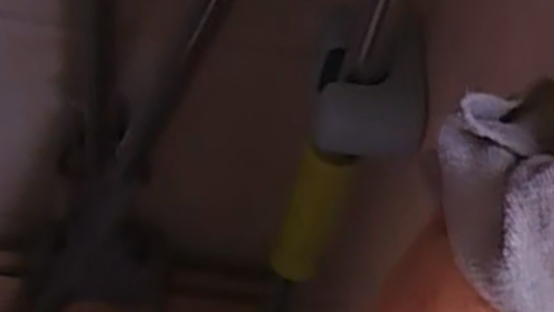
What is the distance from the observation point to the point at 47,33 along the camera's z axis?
0.750 metres

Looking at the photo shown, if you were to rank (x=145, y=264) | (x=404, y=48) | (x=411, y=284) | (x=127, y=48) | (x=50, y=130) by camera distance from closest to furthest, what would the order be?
(x=411, y=284), (x=404, y=48), (x=127, y=48), (x=50, y=130), (x=145, y=264)

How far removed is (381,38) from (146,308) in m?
0.560

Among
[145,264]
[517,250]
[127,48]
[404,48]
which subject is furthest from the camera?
[145,264]

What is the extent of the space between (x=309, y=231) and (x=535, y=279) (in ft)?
1.152

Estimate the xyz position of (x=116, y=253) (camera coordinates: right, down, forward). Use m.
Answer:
(-0.164, 0.100, 0.923)

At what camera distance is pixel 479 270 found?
0.283m

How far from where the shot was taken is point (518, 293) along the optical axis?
0.277 m

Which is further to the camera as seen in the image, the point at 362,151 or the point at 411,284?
the point at 362,151

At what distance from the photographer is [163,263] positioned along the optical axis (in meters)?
0.969

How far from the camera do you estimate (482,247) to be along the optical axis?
0.924 ft

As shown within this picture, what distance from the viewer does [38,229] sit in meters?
0.986

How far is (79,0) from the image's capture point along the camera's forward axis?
712 mm

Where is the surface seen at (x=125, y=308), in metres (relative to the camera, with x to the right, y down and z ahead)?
(-0.162, 0.163, 0.970)

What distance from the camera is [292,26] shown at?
73.4 cm

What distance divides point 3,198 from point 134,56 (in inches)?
11.84

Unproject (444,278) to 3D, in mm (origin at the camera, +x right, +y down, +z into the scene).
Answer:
(56, 41, 310)

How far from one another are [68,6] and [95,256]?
0.291 meters

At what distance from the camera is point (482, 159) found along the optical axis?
288 mm

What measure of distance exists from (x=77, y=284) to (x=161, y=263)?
0.095 metres

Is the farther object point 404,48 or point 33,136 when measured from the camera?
point 33,136

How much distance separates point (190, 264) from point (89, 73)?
29.2 centimetres

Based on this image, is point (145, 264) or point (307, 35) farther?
point (145, 264)
